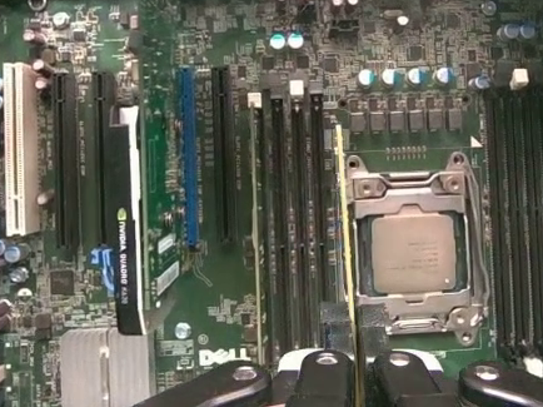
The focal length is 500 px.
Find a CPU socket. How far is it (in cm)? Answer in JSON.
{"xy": [419, 263], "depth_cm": 25.6}
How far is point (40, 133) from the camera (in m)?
0.256
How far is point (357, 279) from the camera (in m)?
0.258
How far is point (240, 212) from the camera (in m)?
0.260
